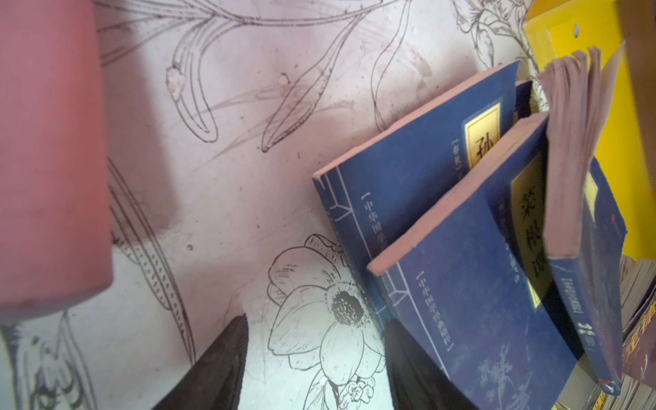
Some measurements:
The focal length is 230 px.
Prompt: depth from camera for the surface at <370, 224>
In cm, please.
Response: ~10.2 cm

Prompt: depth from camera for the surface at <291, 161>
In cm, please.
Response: ~10.3 cm

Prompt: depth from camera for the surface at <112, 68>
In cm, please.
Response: ~7.4 cm

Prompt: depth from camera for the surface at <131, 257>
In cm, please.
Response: ~8.1 cm

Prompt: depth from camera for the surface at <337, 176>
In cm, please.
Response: ~9.2 cm

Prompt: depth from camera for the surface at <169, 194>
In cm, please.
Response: ~8.4 cm

